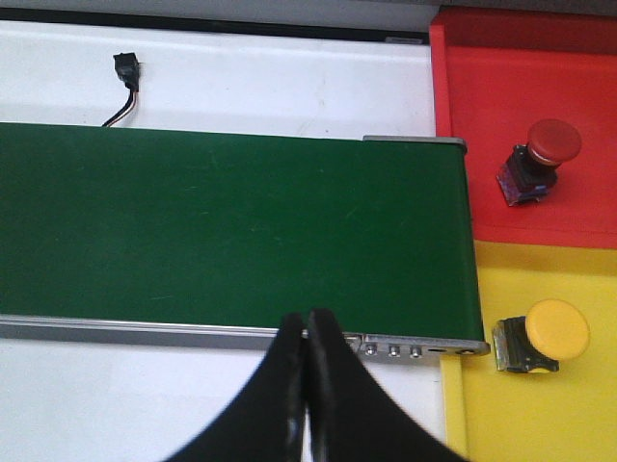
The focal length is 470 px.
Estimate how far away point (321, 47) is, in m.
0.500
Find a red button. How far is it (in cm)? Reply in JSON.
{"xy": [553, 141], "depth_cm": 35.5}
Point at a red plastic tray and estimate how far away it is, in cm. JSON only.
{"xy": [511, 69], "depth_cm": 48.6}
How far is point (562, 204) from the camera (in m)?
0.419
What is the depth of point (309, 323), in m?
0.105
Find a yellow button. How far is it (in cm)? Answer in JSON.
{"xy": [557, 327], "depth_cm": 29.4}
